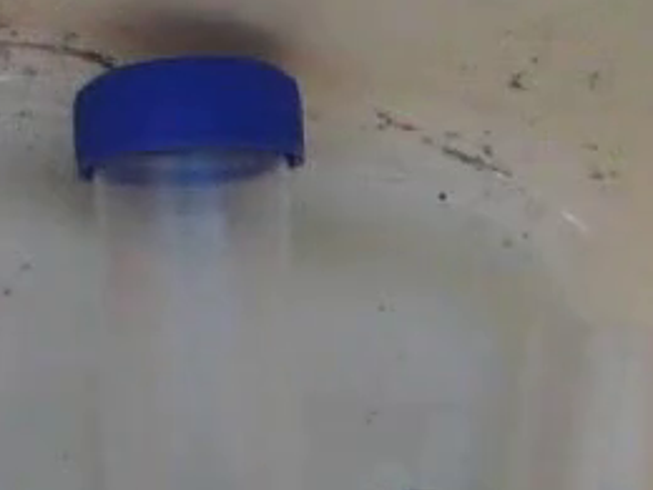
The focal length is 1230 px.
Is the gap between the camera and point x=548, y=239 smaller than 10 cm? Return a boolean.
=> False
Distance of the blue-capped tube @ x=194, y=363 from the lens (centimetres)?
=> ~18.6 cm.
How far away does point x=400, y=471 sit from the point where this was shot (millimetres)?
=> ~188 mm.
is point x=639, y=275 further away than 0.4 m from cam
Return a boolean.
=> False
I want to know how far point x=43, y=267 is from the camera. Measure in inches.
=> ~7.3 in.
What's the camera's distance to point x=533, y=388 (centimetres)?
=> ~19.3 cm.
